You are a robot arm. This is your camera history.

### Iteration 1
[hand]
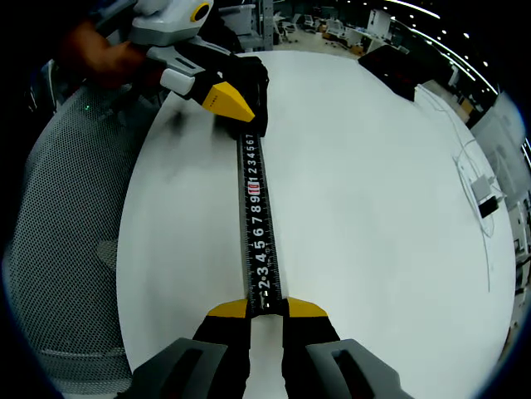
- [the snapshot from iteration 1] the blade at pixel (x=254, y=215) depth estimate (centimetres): 13
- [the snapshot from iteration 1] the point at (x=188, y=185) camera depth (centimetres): 17

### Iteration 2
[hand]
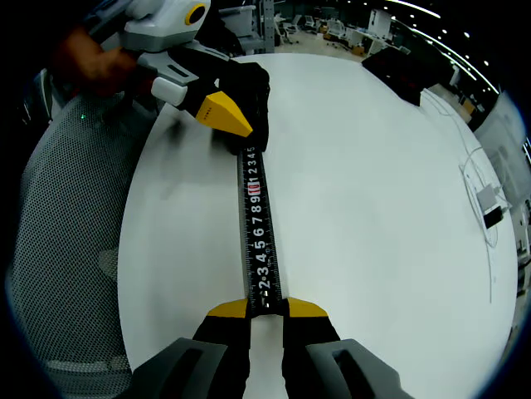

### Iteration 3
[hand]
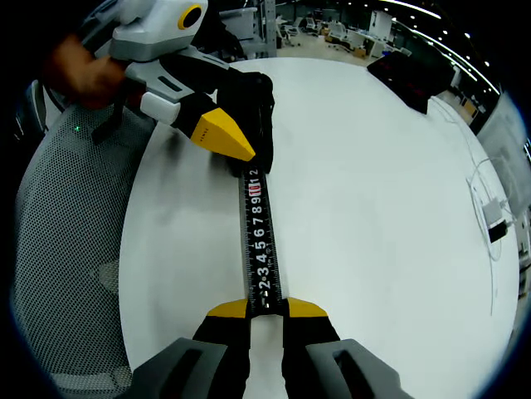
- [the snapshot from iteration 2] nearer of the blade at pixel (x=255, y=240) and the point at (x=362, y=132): blade at pixel (x=255, y=240)
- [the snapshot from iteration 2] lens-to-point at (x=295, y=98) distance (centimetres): 22

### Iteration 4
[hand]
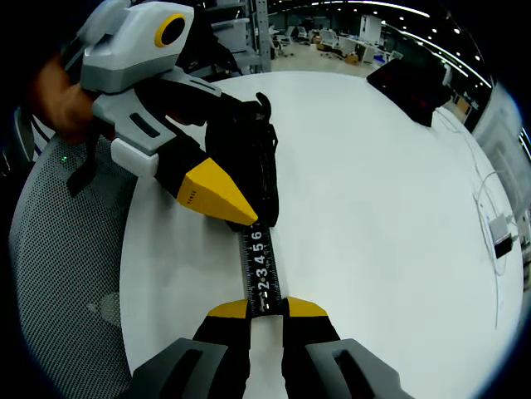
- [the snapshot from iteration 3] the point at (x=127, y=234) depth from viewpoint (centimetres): 15
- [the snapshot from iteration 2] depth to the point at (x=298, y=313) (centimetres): 8
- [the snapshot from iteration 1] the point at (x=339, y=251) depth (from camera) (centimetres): 14
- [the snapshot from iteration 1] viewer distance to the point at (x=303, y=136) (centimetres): 19
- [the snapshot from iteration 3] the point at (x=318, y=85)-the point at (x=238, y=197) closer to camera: point at (x=238, y=197)
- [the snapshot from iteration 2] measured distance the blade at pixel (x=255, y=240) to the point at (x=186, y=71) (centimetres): 17
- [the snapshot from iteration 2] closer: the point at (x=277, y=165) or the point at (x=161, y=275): point at (x=161, y=275)
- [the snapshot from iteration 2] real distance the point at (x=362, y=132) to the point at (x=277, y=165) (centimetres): 13
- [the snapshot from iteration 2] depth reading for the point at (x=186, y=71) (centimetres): 12
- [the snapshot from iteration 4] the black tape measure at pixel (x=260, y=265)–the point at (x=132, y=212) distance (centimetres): 18
